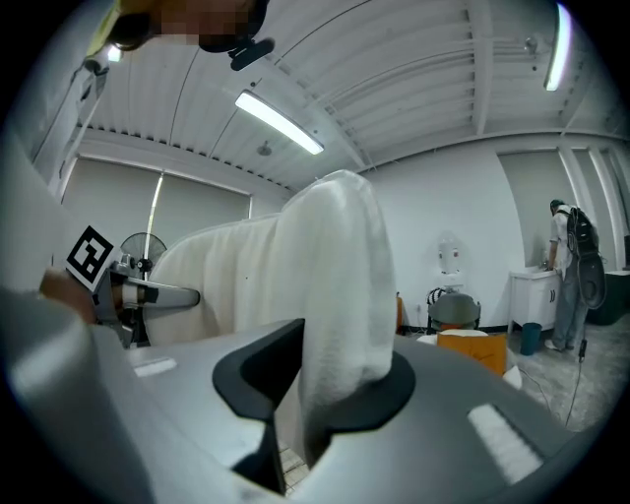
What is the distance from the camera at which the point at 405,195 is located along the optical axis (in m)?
2.075

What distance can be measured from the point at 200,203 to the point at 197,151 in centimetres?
94.9

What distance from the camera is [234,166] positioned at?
8.316ft

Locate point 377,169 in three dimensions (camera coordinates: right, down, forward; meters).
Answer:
(1.120, -1.404, 2.391)

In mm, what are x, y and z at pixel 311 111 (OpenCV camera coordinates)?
(-45, -1538, 1333)

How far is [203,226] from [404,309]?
3.714 meters

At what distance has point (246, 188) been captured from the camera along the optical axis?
9.308ft

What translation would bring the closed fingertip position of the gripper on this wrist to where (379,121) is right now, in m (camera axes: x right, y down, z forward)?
(0.895, -1.804, 1.492)

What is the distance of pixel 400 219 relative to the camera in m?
2.116

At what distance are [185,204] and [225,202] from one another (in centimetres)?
78.3

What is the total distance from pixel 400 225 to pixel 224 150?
10.345 feet

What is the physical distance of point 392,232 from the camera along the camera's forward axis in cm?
218.5

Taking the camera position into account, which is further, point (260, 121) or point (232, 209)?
point (232, 209)

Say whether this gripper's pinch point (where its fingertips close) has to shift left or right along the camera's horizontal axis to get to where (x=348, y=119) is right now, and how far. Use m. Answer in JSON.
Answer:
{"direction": "right", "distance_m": 0.462}

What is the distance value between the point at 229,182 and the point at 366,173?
2646mm

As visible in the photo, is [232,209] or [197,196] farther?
[232,209]

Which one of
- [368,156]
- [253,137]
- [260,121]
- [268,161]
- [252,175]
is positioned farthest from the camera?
[252,175]

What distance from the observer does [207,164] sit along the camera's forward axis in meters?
2.150

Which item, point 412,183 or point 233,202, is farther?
point 233,202

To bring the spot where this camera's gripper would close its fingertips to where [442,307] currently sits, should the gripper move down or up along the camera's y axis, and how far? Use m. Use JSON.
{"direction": "down", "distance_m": 0.465}

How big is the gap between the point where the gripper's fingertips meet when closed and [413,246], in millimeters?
2354

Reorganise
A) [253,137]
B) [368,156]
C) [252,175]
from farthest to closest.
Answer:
1. [252,175]
2. [368,156]
3. [253,137]

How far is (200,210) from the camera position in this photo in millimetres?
2322

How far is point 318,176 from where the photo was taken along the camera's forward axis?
3.106 metres

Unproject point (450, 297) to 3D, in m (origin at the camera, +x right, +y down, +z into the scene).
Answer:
(1.093, 0.409, 0.923)

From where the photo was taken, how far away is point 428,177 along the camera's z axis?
1.827m

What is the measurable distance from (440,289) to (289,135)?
2.319 meters
